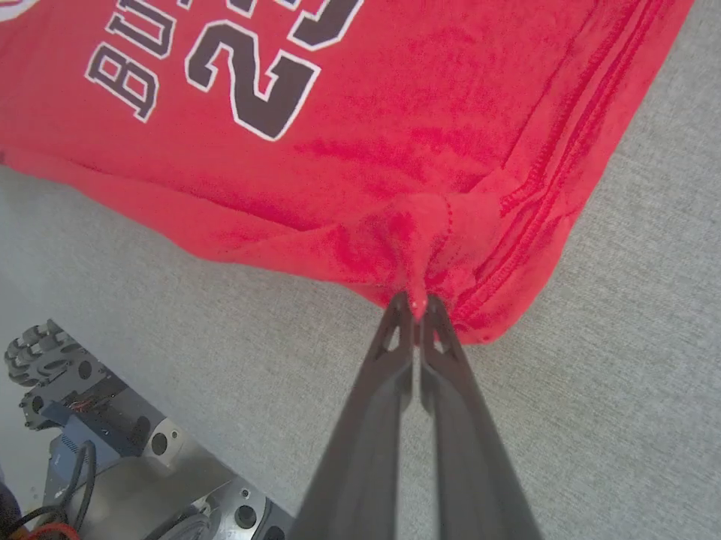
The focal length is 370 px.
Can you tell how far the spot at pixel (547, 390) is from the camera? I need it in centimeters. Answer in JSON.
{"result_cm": 14.5}
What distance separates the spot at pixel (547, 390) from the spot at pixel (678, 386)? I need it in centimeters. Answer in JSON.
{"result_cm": 4.9}
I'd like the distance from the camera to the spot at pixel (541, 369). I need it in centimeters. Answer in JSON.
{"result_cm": 14.6}
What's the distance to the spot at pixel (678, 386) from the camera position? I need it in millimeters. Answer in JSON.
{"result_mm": 128}
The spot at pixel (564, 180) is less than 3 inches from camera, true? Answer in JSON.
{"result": false}
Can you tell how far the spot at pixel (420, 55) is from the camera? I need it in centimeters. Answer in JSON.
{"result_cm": 16.9}
